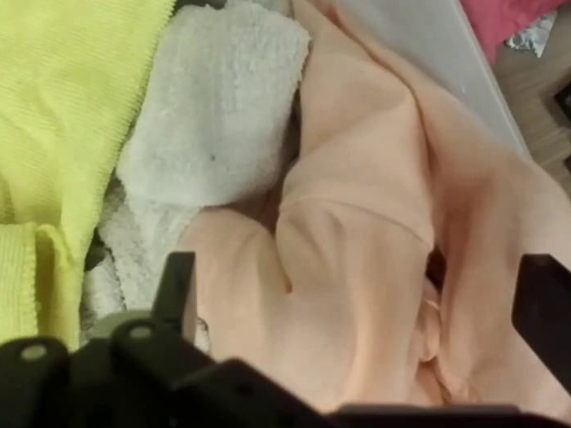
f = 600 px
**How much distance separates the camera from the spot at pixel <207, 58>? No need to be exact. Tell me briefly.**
Looks like 0.20 meters.

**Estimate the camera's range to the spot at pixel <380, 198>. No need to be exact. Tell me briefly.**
Approximately 0.19 meters.

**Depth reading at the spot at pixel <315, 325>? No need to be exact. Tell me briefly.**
It's about 0.18 meters away.

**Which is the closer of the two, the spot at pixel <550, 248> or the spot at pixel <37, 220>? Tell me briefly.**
The spot at pixel <550, 248>, it seems.

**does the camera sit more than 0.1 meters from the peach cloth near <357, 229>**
yes

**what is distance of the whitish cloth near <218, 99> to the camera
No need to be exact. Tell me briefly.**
0.20 meters.

